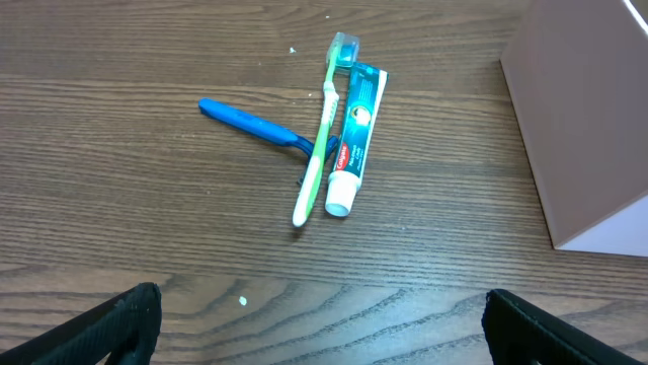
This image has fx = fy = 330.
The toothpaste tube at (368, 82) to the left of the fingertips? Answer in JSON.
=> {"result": false}
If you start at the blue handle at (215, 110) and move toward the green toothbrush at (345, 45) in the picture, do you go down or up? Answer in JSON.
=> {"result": "up"}
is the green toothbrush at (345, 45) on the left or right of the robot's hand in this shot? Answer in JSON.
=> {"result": "right"}
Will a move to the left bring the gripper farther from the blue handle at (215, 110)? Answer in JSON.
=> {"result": false}
